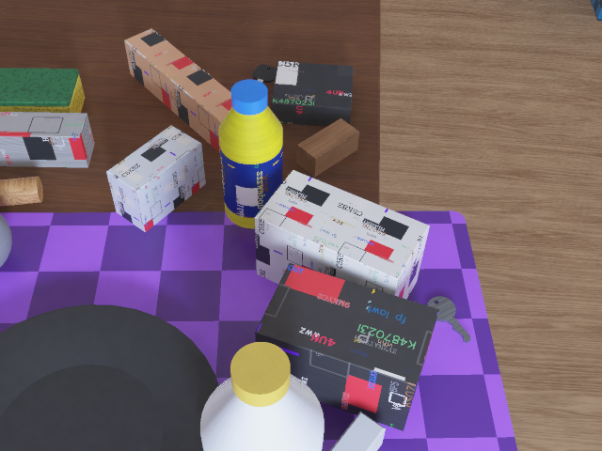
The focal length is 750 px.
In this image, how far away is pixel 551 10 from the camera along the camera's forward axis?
2.414 m

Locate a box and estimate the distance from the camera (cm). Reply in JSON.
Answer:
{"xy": [338, 237], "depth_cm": 59.2}

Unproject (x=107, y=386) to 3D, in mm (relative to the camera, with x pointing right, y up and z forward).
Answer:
(-151, -126, 583)

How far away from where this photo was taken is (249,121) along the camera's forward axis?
61.4 centimetres

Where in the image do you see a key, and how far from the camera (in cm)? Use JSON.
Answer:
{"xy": [264, 73], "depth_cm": 84.8}

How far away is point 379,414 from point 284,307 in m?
0.109

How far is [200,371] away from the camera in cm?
57.7

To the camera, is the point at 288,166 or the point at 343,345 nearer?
the point at 343,345

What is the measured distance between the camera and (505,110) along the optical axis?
2082mm

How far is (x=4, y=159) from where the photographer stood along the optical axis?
29.01 inches

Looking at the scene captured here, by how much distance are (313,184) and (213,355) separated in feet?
0.539

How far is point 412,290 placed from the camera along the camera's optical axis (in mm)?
655

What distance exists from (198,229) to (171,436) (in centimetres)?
20.8

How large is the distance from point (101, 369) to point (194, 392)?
3.21 inches

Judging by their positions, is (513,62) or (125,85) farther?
(513,62)

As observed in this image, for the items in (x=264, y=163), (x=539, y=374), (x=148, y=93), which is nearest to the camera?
(x=264, y=163)

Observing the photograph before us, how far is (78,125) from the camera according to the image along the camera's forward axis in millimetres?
725

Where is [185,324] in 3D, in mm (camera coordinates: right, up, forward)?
(-97, -83, 627)

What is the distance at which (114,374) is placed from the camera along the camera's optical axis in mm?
590
